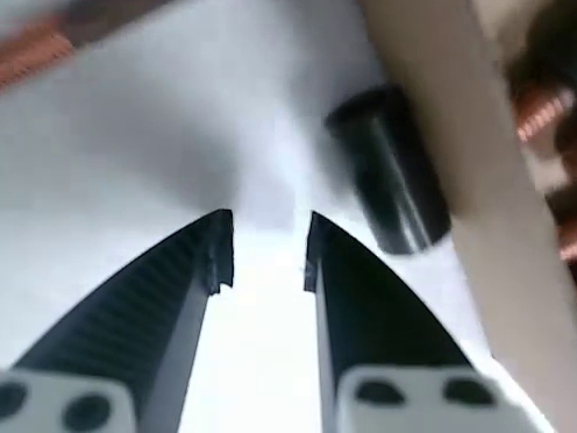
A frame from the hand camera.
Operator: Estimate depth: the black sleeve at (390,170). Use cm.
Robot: 11.4cm or so.
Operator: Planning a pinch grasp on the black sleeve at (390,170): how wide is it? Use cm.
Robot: 1.7cm
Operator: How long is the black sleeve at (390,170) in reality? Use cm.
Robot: I'd guess 3.8cm.
